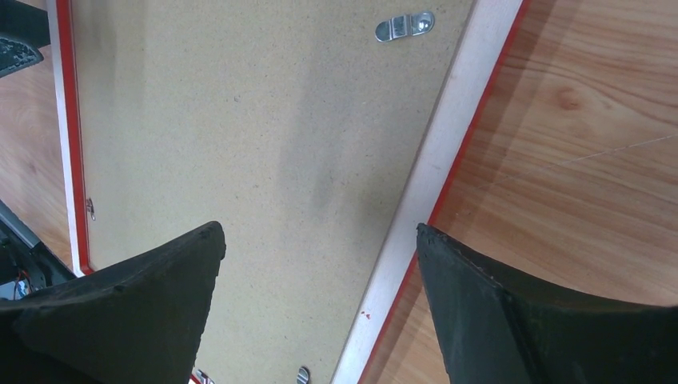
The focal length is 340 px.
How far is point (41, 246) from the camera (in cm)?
48.7
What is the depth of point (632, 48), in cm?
11.4
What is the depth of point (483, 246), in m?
0.157
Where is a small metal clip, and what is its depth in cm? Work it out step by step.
Location: (405, 26)
Opposite edges: (375, 32), (434, 20)
Size in pixels = √((434 − 375)² + (32 − 20)²) = 60 px
Real size ≈ 2.5 cm
Depth = focal length × real size ÷ size in pixels = 340 × 2.5 ÷ 60 = 14.2 cm
